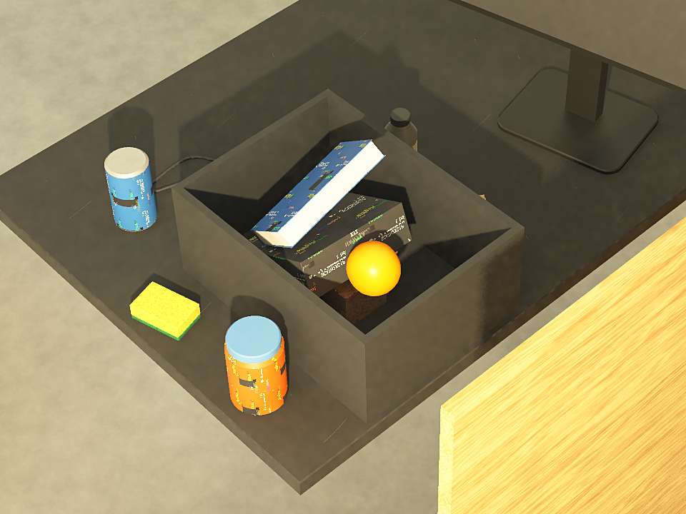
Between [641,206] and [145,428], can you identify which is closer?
[641,206]

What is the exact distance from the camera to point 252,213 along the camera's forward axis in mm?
2456

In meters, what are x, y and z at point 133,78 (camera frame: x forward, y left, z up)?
(4.044, 0.520, 0.442)

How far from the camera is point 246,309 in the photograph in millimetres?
2331

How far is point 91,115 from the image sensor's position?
3.96 metres

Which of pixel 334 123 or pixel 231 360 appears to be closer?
pixel 231 360

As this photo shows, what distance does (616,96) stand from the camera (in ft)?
8.68

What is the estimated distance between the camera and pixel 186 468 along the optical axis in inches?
127.64

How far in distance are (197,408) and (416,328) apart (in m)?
1.25

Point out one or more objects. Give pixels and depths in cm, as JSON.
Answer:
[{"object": "can", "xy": [131, 188], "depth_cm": 241.0}, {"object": "sponge", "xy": [165, 310], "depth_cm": 233.5}]

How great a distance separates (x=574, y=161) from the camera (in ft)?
8.38

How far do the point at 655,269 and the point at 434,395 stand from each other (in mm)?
1531

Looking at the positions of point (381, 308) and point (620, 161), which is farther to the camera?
point (620, 161)

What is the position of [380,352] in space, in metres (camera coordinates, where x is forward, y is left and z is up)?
(2.139, -0.049, -0.125)

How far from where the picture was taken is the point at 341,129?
2446 mm

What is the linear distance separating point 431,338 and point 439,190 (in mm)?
233

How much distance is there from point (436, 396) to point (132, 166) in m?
1.15

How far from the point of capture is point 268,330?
85.67 inches
